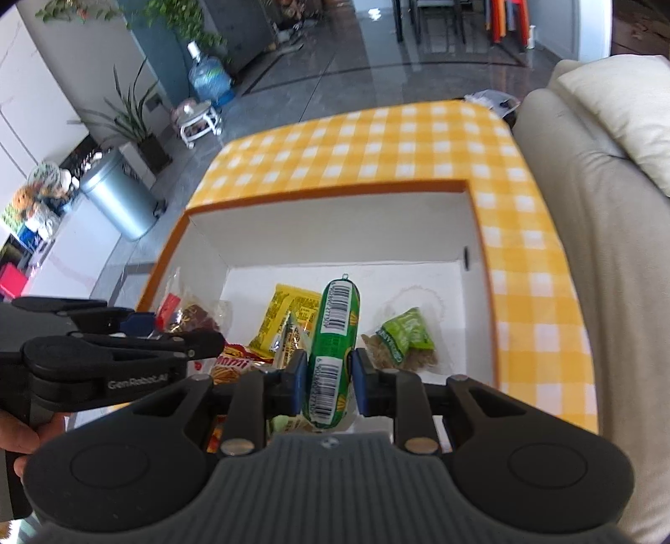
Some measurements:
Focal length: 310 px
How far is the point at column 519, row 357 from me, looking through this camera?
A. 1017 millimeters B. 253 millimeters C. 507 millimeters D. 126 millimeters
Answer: B
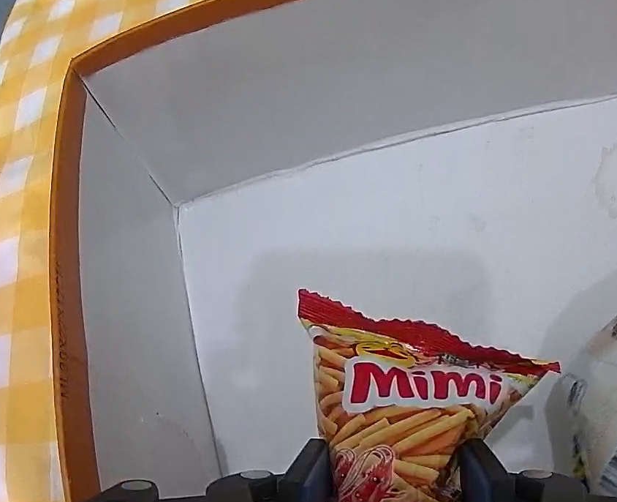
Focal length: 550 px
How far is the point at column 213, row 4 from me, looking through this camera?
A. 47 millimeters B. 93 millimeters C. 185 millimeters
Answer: C
